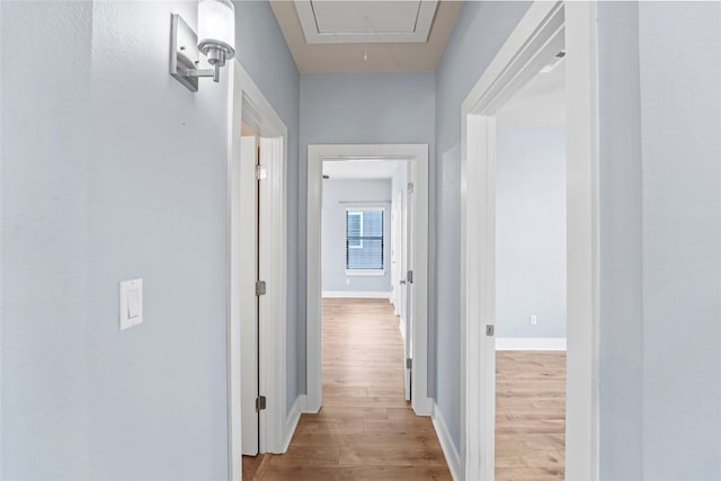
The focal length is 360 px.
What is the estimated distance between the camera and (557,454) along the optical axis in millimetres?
2293

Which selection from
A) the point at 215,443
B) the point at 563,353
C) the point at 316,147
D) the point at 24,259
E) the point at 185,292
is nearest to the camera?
the point at 24,259

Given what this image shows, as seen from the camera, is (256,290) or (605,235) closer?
(605,235)

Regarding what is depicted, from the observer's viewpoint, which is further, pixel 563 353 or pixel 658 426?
pixel 563 353

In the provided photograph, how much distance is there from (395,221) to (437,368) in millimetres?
4534

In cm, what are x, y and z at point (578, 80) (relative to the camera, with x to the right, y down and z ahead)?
(52, -38, 86)

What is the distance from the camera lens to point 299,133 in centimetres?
280

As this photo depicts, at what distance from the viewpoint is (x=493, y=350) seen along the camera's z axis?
6.12 ft

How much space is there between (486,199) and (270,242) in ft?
4.26

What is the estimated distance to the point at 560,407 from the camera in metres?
2.95

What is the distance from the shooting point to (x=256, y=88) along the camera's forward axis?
1702 millimetres

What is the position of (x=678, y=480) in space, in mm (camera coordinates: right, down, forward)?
(604, 456, 676)

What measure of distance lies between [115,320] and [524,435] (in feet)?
8.88

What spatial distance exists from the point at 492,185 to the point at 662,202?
1212 mm

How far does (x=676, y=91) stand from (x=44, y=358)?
1.23 meters

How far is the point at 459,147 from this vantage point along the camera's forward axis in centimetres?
208

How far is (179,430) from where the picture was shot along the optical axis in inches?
40.9

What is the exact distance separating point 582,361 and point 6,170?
47.1 inches

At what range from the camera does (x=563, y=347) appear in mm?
4379

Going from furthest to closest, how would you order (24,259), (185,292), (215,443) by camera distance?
(215,443) → (185,292) → (24,259)

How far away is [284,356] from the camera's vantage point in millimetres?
2312

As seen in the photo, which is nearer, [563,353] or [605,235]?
[605,235]

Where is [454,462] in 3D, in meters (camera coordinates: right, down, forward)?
(0.54, 1.28, 2.06)
